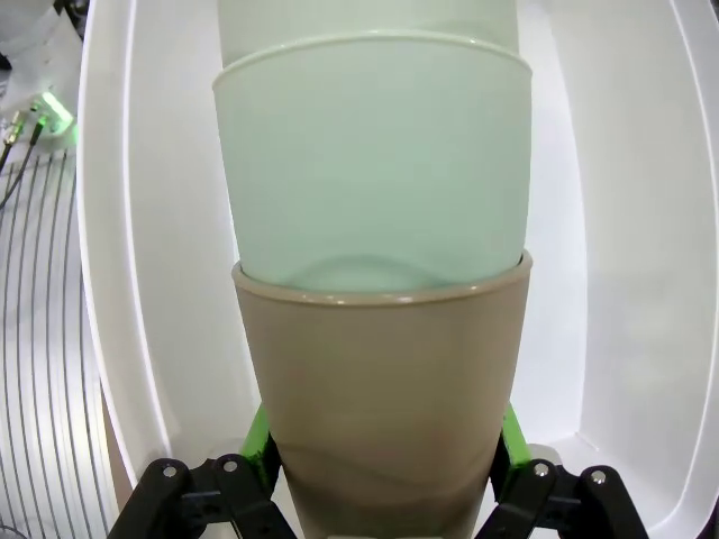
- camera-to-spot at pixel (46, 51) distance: 37.0 centimetres
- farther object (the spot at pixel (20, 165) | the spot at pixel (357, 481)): The spot at pixel (20, 165)
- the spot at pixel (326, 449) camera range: 8.6 centimetres
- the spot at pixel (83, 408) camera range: 42.1 centimetres
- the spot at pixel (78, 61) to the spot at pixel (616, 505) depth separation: 36.5 centimetres
